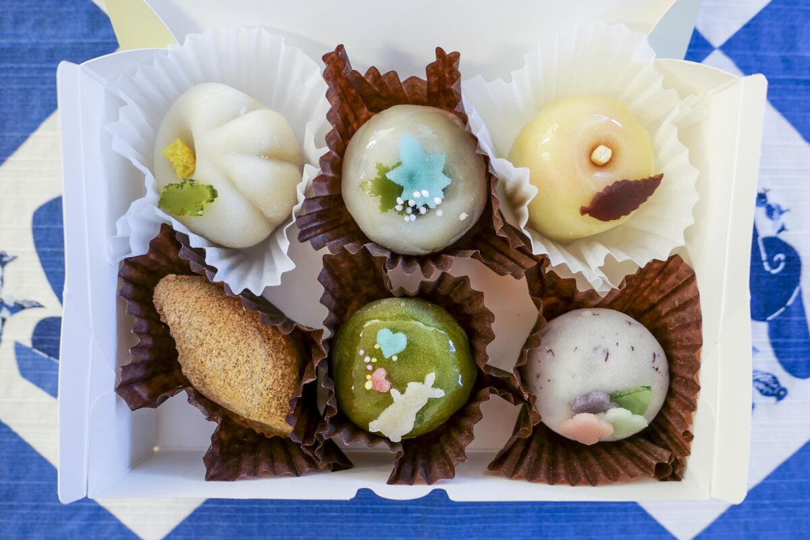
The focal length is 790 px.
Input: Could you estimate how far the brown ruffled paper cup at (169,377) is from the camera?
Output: 0.266 meters
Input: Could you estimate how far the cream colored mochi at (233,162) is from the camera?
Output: 0.248 meters
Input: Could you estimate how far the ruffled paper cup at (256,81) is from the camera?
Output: 0.270 meters
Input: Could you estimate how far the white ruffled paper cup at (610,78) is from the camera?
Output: 0.262 meters
